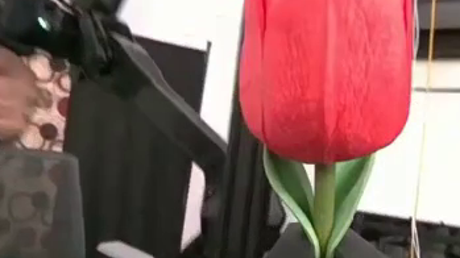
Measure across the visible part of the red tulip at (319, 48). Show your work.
Real span ≈ 3.4 cm
Edge pixels: (243, 48), (411, 48)
Apparent span = 411 − 243 = 168 px
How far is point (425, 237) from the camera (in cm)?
327.7
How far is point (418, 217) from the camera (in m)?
3.067
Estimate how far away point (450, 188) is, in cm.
296.4
